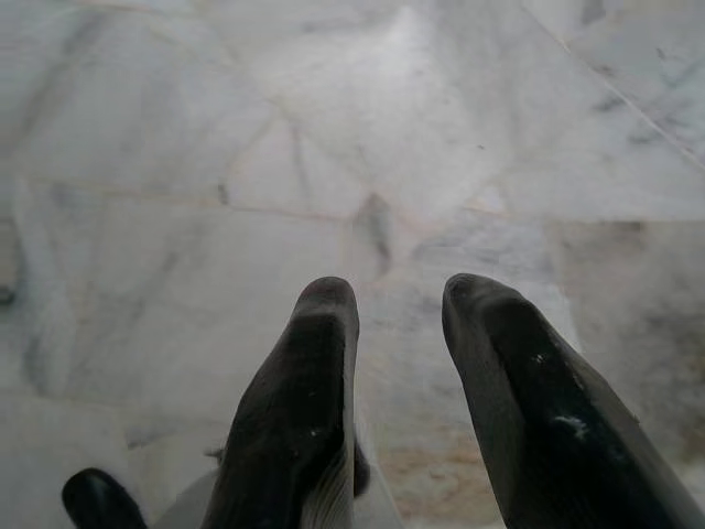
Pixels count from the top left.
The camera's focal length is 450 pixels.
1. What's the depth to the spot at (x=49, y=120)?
33.2 in.
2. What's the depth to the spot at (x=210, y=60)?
29.7 in.
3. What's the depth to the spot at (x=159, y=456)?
25.4 in.
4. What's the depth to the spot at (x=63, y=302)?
27.0 in.
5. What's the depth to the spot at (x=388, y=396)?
25.7 in.
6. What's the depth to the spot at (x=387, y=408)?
25.6 in.
